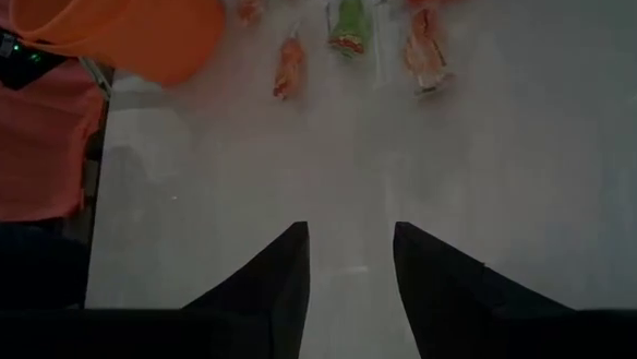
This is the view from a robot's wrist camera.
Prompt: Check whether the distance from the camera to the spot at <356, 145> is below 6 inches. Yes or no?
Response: No.

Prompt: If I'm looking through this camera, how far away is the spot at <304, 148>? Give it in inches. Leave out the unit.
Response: 10.3

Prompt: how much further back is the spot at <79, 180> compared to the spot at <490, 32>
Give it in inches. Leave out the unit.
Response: 66.0

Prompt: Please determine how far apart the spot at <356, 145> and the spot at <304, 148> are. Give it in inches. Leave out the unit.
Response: 1.6

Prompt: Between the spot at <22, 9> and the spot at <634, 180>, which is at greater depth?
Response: spot at <22, 9>

